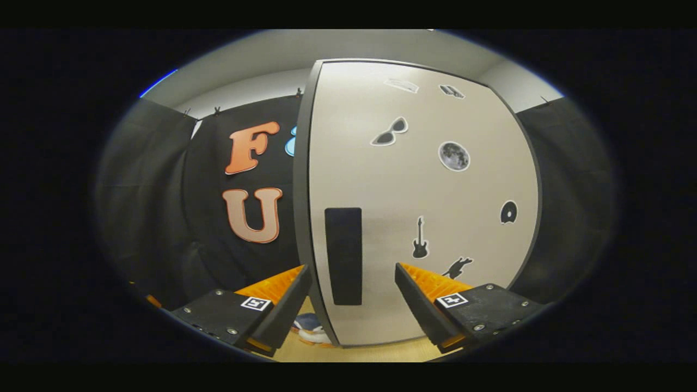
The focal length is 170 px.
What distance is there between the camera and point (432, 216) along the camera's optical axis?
0.556 ft

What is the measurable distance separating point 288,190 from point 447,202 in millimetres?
649

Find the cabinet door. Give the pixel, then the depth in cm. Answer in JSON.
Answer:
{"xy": [420, 207], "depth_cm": 17.0}

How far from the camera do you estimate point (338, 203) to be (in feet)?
0.576

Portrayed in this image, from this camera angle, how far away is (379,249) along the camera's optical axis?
0.588ft

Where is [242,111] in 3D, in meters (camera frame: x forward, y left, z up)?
(0.583, 0.597, 0.620)

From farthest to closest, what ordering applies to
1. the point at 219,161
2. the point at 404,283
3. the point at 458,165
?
the point at 219,161 > the point at 458,165 > the point at 404,283

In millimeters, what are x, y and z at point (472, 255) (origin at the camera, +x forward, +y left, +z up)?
(170, -174, -74)

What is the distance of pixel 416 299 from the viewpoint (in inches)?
3.46

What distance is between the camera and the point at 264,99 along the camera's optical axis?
614mm

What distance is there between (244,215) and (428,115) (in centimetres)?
80.2

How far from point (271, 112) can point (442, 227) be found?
3.050 feet

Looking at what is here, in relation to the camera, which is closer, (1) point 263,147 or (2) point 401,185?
(2) point 401,185

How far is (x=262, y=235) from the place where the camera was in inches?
27.19

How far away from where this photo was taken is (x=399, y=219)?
17.3 centimetres

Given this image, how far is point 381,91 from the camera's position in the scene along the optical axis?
15.6cm

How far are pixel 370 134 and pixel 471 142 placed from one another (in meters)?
0.142

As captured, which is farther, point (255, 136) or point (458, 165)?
point (255, 136)
